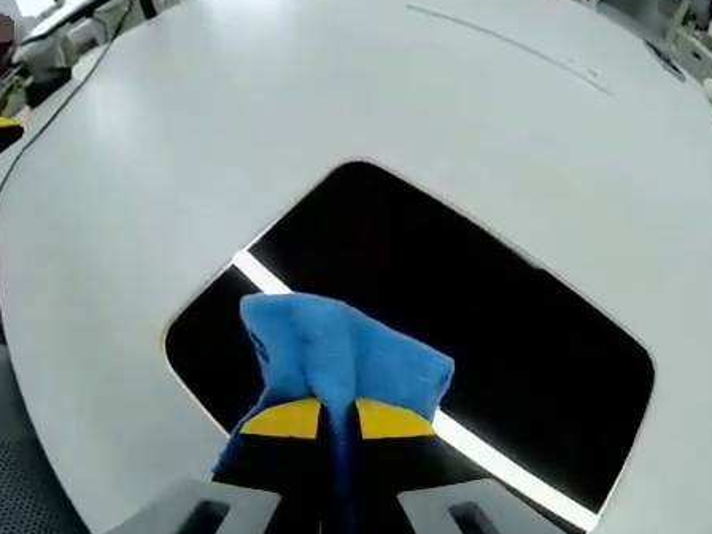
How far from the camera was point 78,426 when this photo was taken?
122mm

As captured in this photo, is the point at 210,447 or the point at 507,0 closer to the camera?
the point at 210,447

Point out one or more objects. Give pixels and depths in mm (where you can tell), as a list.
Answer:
- dark rectangular mirror (493,323)
- crumpled blue cleaning cloth (342,355): 116 mm

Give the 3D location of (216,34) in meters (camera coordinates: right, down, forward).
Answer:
(-0.176, -0.307, 0.336)

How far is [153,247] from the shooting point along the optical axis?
17.7 centimetres

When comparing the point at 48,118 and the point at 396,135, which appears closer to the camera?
the point at 396,135

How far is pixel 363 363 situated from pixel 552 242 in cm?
13.8

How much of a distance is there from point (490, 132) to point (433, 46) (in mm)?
151

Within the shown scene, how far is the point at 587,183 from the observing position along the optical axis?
0.201m

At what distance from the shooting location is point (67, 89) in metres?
0.318

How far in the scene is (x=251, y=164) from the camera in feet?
0.678

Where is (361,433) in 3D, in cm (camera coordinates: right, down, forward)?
(0.2, 4.7, 8.6)

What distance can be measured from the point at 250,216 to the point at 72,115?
33.9 cm

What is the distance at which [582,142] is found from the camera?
0.735 ft

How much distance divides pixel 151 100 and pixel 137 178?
0.121m

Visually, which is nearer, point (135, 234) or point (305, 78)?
point (135, 234)

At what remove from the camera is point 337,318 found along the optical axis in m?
0.124

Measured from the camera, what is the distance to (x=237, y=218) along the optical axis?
0.610 ft
